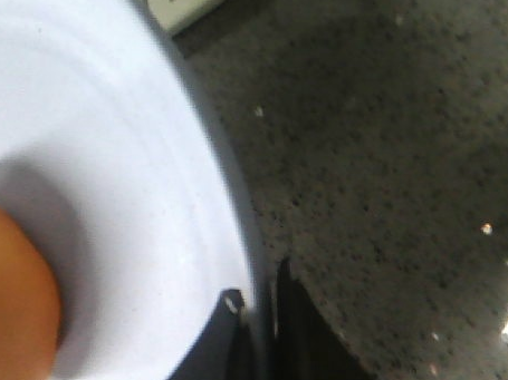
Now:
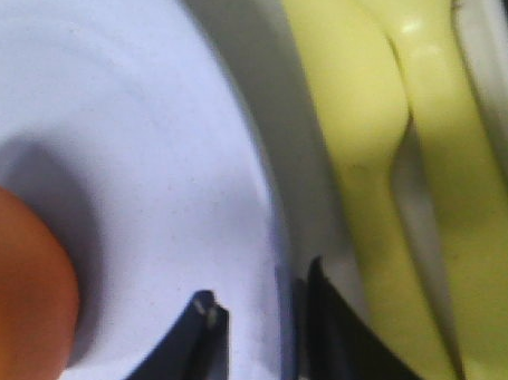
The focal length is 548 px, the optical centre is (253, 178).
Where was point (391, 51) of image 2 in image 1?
out of view
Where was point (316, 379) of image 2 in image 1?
on the gripper
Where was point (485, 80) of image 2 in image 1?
out of view
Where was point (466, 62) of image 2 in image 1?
out of view
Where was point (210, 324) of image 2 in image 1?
on the gripper
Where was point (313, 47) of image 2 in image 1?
out of view
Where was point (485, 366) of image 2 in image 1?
out of view
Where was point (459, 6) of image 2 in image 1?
out of view
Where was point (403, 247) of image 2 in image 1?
out of view
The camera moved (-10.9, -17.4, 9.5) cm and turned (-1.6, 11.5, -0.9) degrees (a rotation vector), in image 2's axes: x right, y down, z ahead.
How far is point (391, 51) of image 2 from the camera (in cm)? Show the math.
Same point in image 1: out of view, so can't triangulate
Depth by eye ~ 12.1 cm
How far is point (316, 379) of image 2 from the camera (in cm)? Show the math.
Same point in image 1: it moves with the camera, so can't triangulate
Depth by eye ~ 10.4 cm
